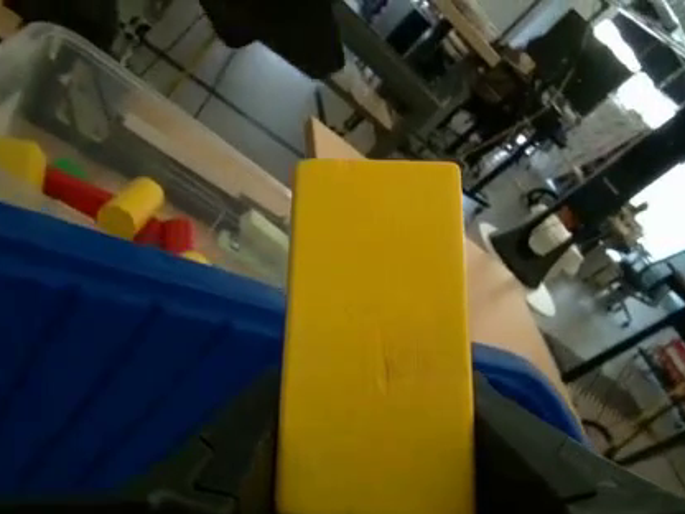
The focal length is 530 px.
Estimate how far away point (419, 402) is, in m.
0.081
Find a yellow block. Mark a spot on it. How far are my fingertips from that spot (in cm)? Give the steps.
Where the fingertips would meet: pixel (360, 389), depth ≈ 10.9 cm
Yellow block: pixel (374, 336), depth ≈ 8.4 cm
Ahead = object depth − fingertip depth = 8.4 − 10.9 = -2.5 cm
Right of the fingertips ≈ 0.0 cm
Down from the fingertips ≈ -1.2 cm
Total distance = √(ahead² + right² + down²) = √((-2.5)² + 0.0² + (-1.2)²) = 2.8 cm
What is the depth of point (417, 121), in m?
2.468
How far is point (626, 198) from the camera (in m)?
1.602
